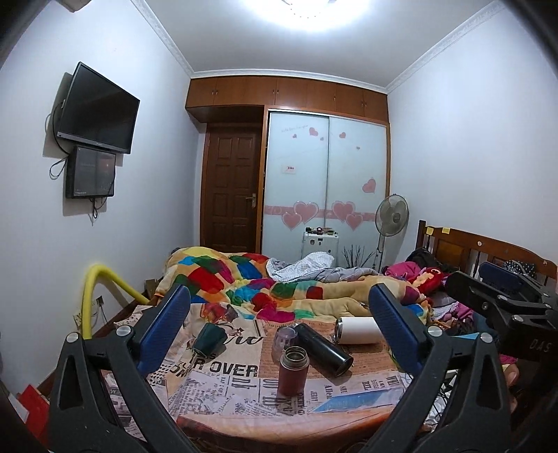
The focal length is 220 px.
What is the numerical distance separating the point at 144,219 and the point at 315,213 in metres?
1.793

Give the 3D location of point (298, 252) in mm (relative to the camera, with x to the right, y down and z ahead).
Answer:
(221, 321, 2463)

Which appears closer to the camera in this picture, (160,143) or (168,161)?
(160,143)

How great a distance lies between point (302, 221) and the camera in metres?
2.437

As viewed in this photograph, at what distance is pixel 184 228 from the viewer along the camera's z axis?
2663 millimetres

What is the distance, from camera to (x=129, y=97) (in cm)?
105.0

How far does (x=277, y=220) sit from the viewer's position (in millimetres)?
2437

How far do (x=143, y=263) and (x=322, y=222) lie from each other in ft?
6.345

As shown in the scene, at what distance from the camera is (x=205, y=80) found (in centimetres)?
214.9

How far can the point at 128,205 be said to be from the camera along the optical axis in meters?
1.395

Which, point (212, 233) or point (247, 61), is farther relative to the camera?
point (212, 233)

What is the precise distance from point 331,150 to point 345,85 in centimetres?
92.0

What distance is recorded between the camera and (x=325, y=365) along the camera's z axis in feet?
1.424

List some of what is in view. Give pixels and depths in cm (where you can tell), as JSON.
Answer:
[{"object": "green cup", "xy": [209, 338], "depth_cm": 48.0}, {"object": "clear cup", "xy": [284, 340]}, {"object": "black flask", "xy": [323, 348], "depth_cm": 46.2}, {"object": "table", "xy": [223, 411]}, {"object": "white flask", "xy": [357, 330], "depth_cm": 51.6}, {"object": "red flask", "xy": [293, 371], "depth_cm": 34.1}]

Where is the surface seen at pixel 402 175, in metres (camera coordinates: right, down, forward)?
(1.374, -0.546, 2.074)

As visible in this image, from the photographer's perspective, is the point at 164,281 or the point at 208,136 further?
the point at 208,136

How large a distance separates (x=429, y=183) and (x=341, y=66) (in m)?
1.585

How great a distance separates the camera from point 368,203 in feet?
7.892
